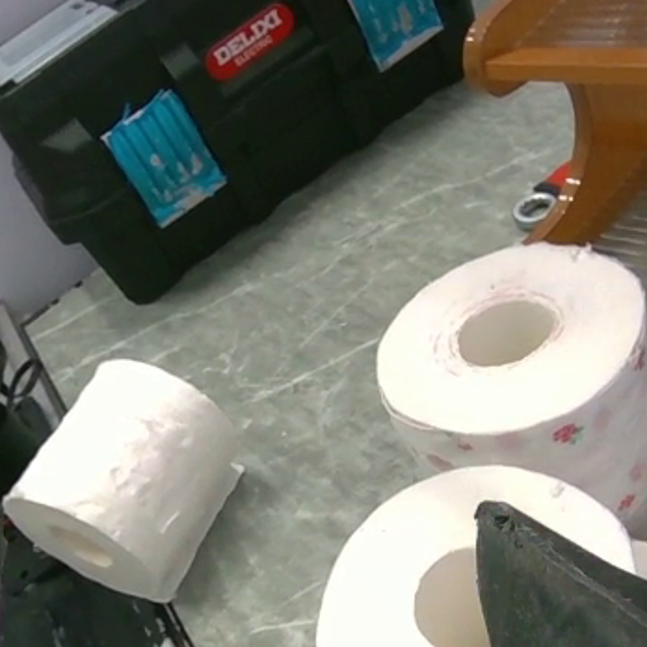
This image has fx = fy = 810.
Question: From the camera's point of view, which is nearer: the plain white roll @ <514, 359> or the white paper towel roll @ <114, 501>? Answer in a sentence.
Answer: In this photo, of the plain white roll @ <514, 359> and the white paper towel roll @ <114, 501>, the one closer to the camera is the plain white roll.

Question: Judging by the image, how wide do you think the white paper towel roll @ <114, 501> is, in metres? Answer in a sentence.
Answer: The white paper towel roll @ <114, 501> has a width of 0.10 m.

